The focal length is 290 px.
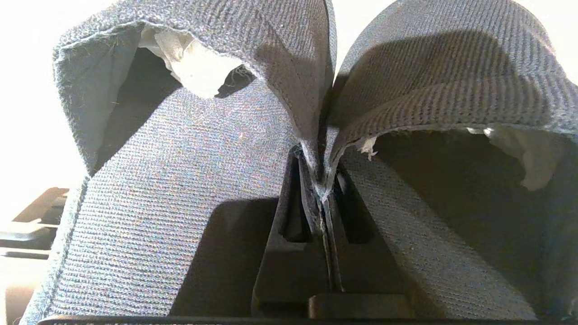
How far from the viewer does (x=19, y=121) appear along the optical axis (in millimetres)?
509

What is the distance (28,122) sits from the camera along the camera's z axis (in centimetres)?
51.0

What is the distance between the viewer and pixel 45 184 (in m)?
0.51

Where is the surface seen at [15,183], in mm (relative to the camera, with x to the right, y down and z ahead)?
(-496, 35, 521)

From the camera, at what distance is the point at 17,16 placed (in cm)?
48.1

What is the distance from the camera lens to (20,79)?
0.50m

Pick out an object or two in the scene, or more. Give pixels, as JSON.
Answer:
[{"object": "slippers", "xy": [190, 190]}]

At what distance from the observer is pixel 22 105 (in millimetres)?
505

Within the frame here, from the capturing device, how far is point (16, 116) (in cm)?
50.8

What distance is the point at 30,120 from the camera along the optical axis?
50.9 cm
